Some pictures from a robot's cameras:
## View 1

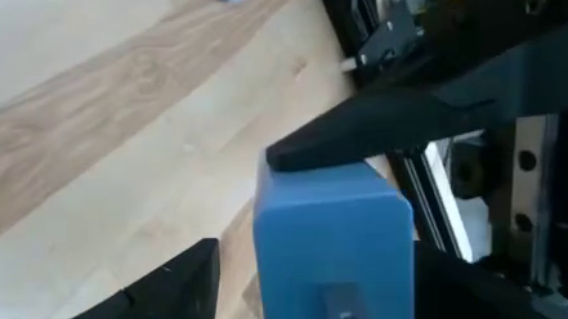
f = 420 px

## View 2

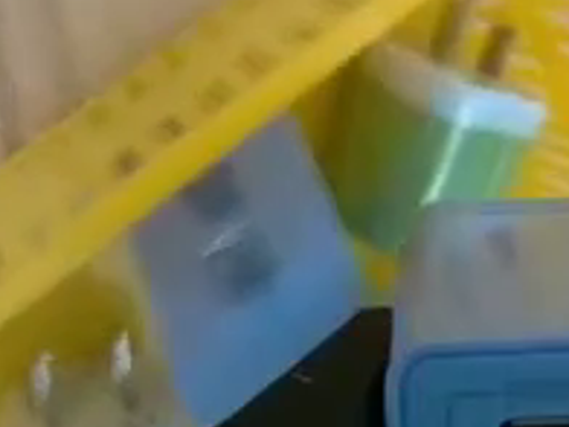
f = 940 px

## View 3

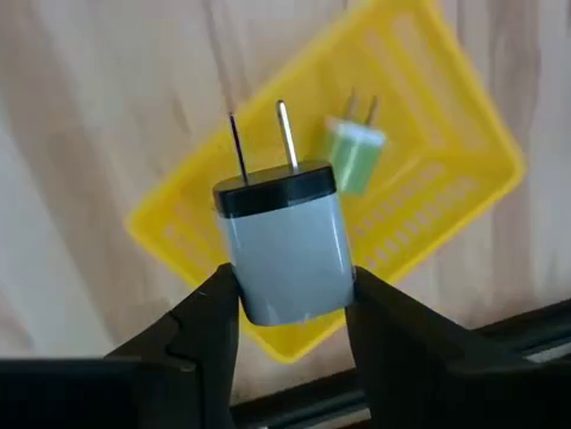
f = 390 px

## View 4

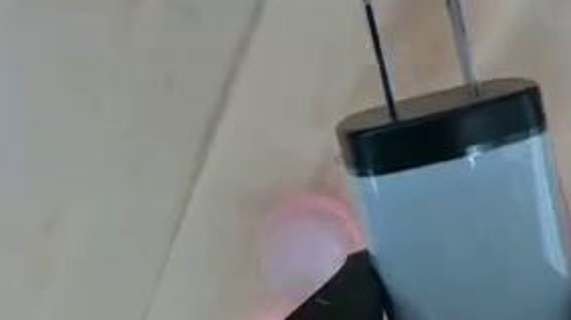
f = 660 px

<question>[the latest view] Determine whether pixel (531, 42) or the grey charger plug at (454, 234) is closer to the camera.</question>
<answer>the grey charger plug at (454, 234)</answer>
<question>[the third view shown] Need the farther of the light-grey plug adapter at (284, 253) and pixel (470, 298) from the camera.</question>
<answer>pixel (470, 298)</answer>
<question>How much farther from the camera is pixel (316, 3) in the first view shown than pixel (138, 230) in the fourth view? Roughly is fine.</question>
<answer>15 centimetres</answer>
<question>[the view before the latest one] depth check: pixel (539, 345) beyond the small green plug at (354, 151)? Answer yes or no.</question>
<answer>yes</answer>
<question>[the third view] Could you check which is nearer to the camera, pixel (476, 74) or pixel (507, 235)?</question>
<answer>pixel (476, 74)</answer>
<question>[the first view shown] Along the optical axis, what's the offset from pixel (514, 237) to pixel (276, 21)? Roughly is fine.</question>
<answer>approx. 24 centimetres</answer>
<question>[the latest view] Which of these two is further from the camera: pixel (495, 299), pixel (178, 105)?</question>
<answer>pixel (178, 105)</answer>
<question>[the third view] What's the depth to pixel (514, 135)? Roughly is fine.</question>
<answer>approx. 25 centimetres</answer>
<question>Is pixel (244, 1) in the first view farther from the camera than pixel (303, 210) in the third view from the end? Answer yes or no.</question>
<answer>yes</answer>
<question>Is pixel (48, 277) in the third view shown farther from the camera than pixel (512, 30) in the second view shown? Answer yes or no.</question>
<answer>yes</answer>
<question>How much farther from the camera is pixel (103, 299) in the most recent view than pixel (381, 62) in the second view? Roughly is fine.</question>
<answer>14 centimetres</answer>
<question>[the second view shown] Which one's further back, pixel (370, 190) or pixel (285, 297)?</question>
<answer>pixel (370, 190)</answer>
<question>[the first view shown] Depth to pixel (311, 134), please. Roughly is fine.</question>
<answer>approx. 10 centimetres</answer>
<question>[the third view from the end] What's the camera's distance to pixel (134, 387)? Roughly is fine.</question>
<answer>approx. 17 centimetres</answer>
